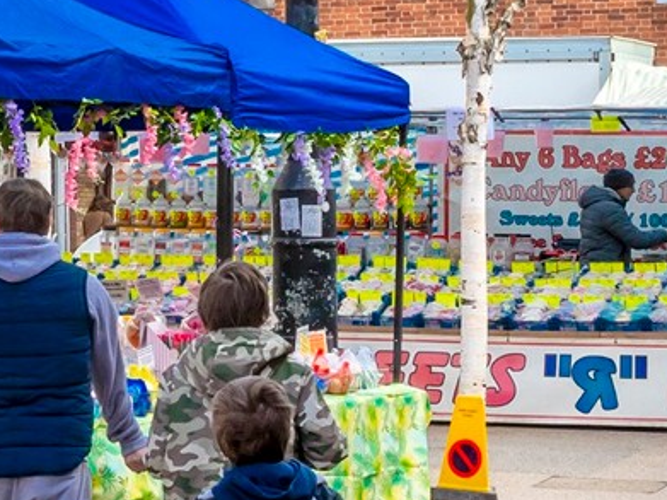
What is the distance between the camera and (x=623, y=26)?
3048 cm

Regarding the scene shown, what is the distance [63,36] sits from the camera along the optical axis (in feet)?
32.6

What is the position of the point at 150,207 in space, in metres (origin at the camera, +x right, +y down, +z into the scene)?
(-1.24, -0.29, 20.52)

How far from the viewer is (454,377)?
1791cm

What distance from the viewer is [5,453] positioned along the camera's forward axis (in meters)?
8.01

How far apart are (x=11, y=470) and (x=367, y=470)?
3019 millimetres

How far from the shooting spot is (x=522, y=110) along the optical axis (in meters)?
19.3

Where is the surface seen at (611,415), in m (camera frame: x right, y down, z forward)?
(1.58, 0.95, 17.52)

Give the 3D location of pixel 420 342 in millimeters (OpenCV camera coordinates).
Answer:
(509, 545, 18033)

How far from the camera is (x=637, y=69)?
2298cm

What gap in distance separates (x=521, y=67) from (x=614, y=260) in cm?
1027

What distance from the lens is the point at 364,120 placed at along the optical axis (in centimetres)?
1204

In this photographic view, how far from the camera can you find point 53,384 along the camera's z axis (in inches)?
317

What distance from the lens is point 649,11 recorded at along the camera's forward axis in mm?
30410
